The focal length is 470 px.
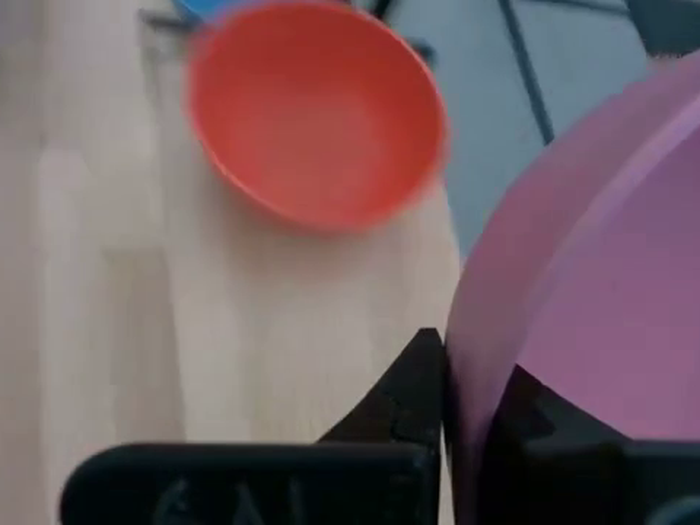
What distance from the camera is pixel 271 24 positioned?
287mm

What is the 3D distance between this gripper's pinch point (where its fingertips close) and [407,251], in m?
0.224

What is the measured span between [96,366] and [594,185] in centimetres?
41.3

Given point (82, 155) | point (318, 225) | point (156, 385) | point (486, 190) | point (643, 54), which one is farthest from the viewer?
point (643, 54)

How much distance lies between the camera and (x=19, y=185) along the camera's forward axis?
42.0 centimetres

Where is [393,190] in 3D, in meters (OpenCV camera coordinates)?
(0.027, -0.045, 0.291)

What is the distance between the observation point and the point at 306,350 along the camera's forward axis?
0.291m

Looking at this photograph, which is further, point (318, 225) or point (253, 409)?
point (253, 409)

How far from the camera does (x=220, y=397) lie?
0.271m

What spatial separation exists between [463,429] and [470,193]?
5.167ft

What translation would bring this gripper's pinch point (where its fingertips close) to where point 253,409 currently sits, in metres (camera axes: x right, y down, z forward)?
(-0.075, 0.064, 0.165)

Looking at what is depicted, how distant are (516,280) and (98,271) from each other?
41.6cm

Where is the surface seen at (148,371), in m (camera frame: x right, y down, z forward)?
(-0.165, 0.089, 0.401)

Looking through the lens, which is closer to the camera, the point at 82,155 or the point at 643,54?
the point at 82,155

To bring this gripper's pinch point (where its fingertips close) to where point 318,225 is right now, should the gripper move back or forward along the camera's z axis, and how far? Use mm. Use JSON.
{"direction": "forward", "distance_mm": 136}

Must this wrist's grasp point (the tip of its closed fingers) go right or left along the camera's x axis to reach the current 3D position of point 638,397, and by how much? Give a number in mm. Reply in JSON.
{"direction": "right", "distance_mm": 64}

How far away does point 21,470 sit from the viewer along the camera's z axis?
14.14 inches

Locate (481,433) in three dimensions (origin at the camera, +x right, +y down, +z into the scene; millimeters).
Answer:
(20, 26, 69)

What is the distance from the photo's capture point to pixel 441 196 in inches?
13.81

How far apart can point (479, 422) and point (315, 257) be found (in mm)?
246

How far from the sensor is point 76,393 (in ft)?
1.256

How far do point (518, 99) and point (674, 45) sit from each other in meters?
1.105

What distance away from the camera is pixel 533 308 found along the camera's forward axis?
0.068 m

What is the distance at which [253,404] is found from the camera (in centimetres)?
27.3

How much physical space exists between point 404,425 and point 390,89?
11.10 inches

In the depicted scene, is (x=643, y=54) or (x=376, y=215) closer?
(x=376, y=215)

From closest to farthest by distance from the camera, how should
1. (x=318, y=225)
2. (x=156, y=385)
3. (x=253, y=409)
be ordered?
(x=318, y=225)
(x=253, y=409)
(x=156, y=385)
